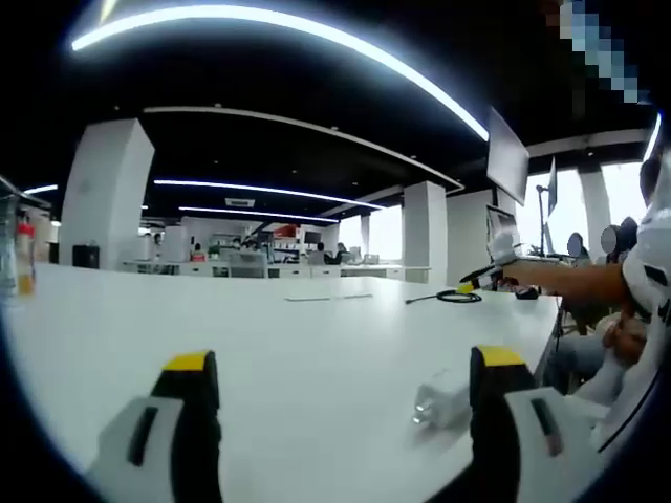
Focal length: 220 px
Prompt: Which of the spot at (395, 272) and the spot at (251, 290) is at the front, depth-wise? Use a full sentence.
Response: For the spot at (395, 272) versus the spot at (251, 290), closer to the camera is the spot at (251, 290).

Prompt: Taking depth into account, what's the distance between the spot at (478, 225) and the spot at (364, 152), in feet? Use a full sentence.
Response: From the spot at (478, 225) to the spot at (364, 152) it is 11.0 feet.

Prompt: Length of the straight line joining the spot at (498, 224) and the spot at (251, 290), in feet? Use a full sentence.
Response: distance from the spot at (498, 224) to the spot at (251, 290) is roughly 3.7 feet

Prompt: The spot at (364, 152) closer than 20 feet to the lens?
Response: Yes

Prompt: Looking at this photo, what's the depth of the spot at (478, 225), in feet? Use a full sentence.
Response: The distance between the lens and the spot at (478, 225) is 15.4 feet.

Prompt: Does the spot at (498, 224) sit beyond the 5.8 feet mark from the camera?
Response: No

